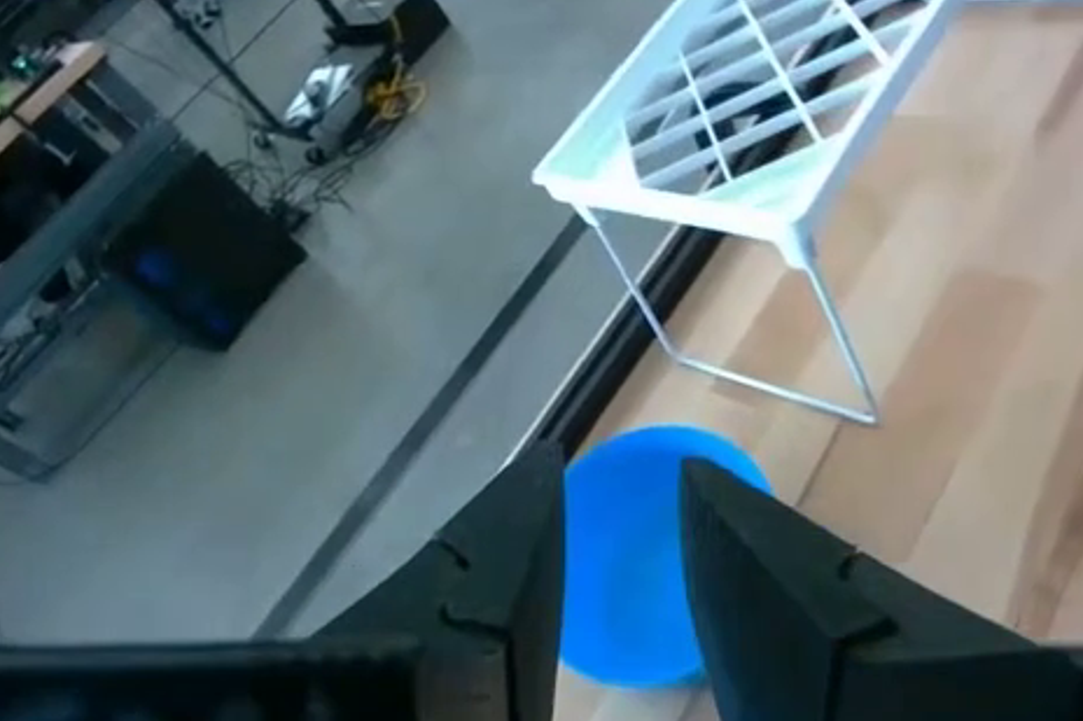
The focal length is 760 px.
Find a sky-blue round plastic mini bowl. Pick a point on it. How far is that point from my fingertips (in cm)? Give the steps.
Where the fingertips would meet: pixel (622, 487), depth ≈ 11.0 cm
Sky-blue round plastic mini bowl: pixel (626, 614), depth ≈ 36.2 cm
Ahead = object depth − fingertip depth = 36.2 − 11.0 = 25.2 cm
Right of the fingertips ≈ 2.5 cm
Down from the fingertips ≈ 10.5 cm
Straight-line distance = √(ahead² + right² + down²) = √(25.2² + 2.5² + 10.5²) = 27.4 cm
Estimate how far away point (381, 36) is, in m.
3.166
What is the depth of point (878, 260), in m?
0.415
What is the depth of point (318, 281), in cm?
249.6
